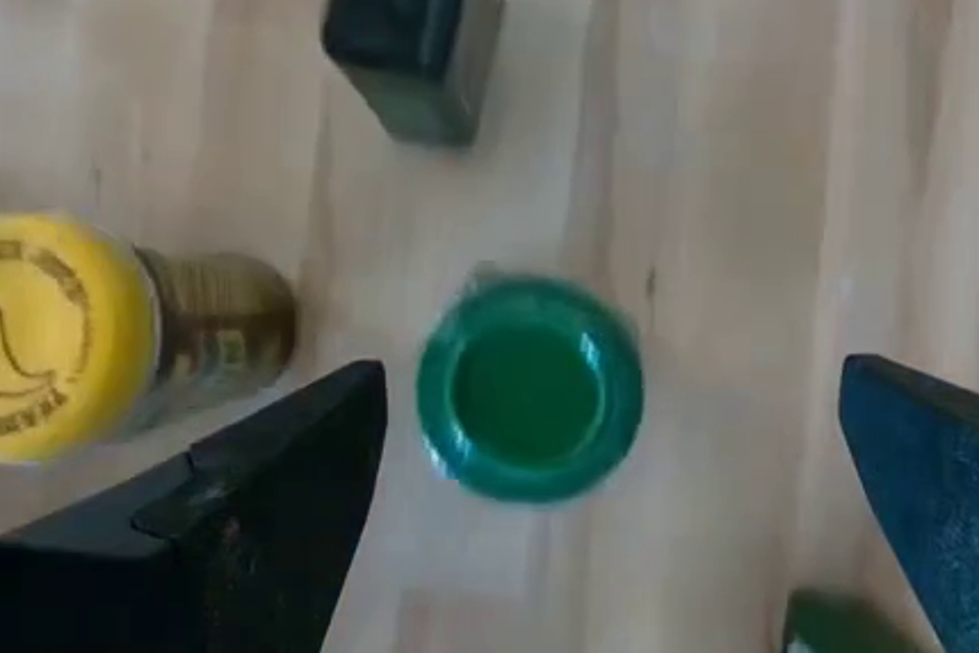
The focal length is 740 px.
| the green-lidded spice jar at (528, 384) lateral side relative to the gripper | Left. |
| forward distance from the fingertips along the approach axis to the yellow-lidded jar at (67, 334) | 31 mm. |
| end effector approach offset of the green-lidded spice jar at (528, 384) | 27 mm. |
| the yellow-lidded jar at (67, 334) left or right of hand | Left. |
